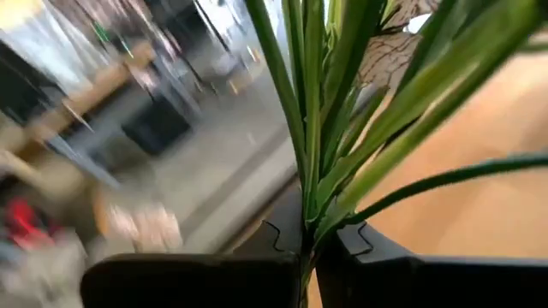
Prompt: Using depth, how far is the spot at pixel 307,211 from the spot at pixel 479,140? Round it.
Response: 44 centimetres

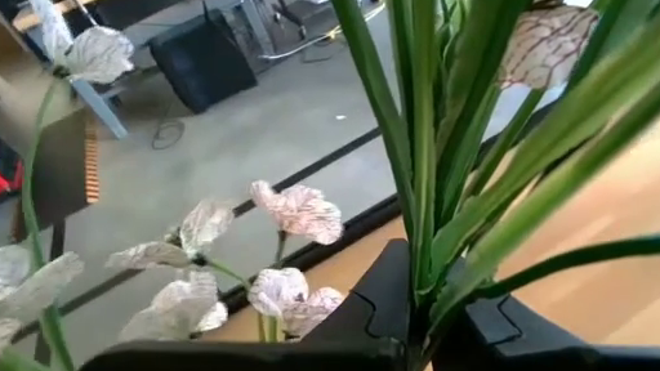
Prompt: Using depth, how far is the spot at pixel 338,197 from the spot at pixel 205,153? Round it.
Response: 96 centimetres

